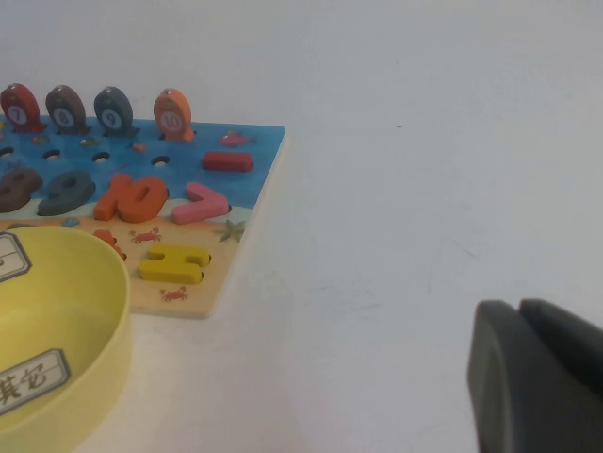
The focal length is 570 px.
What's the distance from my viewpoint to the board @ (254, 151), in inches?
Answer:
15.8 inches
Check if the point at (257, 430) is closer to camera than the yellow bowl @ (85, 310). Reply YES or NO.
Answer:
YES
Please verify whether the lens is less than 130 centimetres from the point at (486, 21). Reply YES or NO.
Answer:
YES
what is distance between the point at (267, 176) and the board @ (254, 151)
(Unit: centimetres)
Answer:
3.2 centimetres
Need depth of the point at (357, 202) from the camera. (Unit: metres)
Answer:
0.354 metres
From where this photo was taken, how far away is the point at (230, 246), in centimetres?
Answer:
32.9 centimetres
